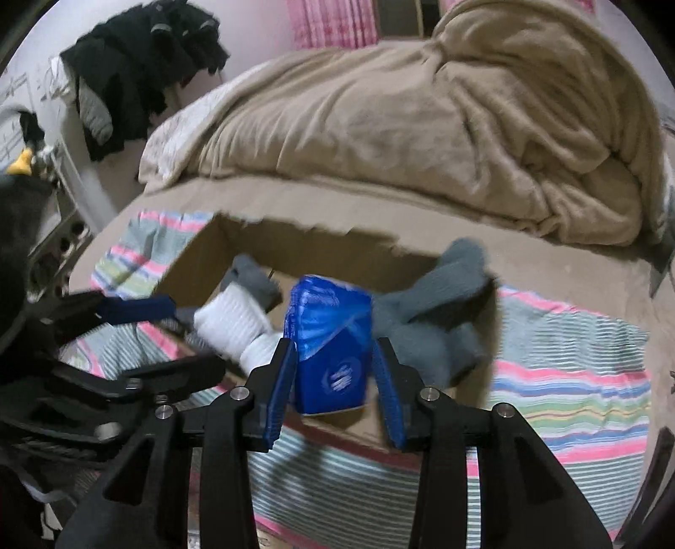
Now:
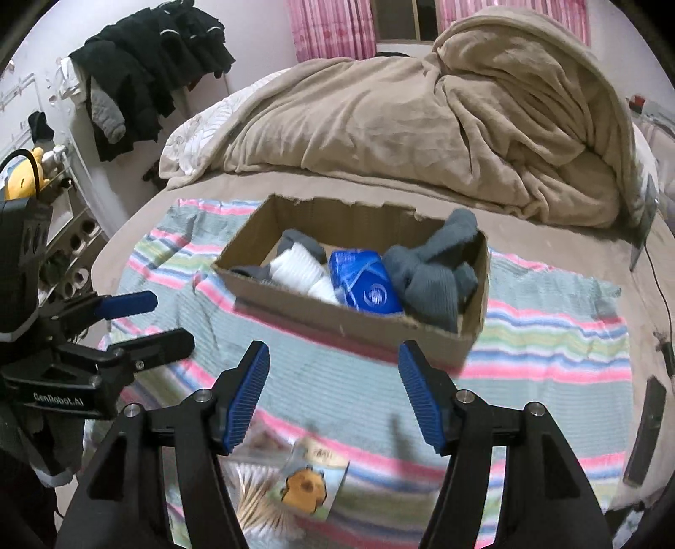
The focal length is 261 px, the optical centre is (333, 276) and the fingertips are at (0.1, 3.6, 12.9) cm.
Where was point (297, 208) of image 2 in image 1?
[246, 230]
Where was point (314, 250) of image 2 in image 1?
[262, 288]
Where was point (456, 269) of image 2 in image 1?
[449, 333]
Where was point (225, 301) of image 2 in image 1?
[167, 343]
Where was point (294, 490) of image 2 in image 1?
out of view
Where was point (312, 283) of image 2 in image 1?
[245, 345]
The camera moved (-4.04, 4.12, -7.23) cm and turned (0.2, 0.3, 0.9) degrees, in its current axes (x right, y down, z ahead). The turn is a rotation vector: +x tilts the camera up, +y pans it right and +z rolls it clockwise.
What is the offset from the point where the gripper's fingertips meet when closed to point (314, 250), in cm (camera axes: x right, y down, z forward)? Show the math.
Match in image 1: (262, 288)
Lens distortion: small
Corrected for the turn = (262, 288) rotated by (-0.2, -0.3, -0.9) degrees = (261, 290)
Shift in x = 261 - 314 = -53 px
Pixels from centre = 261 - 333 = -72 px
Depth = (focal length × move right - pixels from centre × move ahead) / shift = (261 × (-4.04) - (-72) × (-7.23)) / (-53) = (-1054.44 - 520.56) / (-53) = -1575 / (-53) = 29.7 cm
Right of the camera = (x - centre x) × depth / focal length = (314 - 333) × 29.7 / 261 = -2.2 cm
Down from the camera = (y - centre y) × depth / focal length = (250 - 276) × 29.7 / 261 = -3.0 cm
Offset = (right, down, depth) - fingertips = (-2.2, -3.0, 29.7) - (0.1, 3.6, 12.9) = (-2.3, -6.6, 16.8) cm
Would closing now pinch that exact spot? no
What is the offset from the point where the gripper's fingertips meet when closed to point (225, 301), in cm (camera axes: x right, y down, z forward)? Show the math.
Match in image 1: (167, 343)
Lens distortion: too large to triangulate
Depth ≈ 29.6 cm
Right of the camera ≈ -13.2 cm
Down from the camera ≈ 3.0 cm
Offset = (right, down, depth) - fingertips = (-13.2, 3.0, 29.6) - (0.1, 3.6, 12.9) = (-13.3, -0.6, 16.7) cm
Would closing now pinch that exact spot? no
